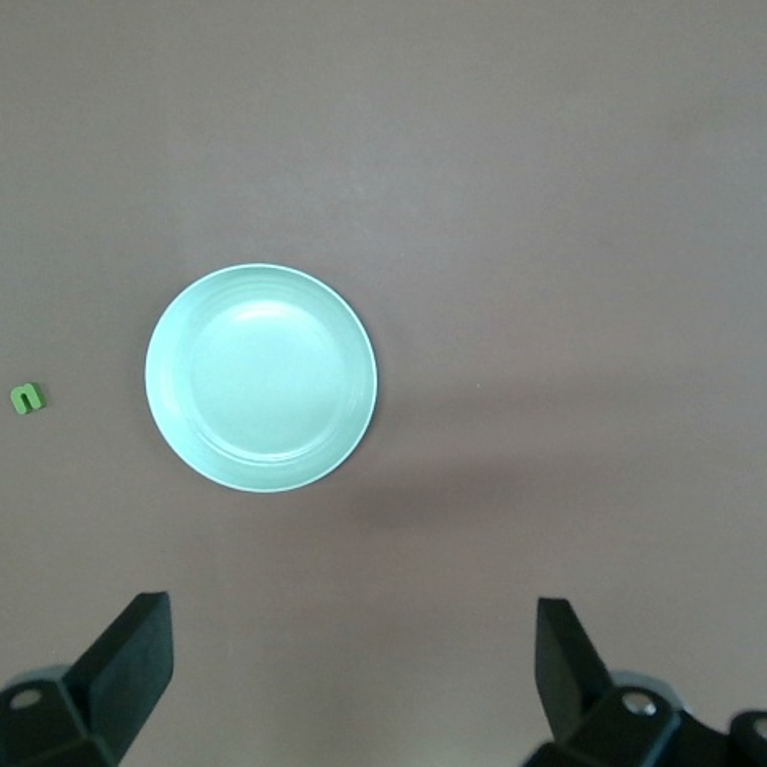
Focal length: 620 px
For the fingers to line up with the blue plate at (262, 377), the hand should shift 10.8 cm to the left.
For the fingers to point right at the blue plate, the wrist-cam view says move up.
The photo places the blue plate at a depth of 55.3 cm.
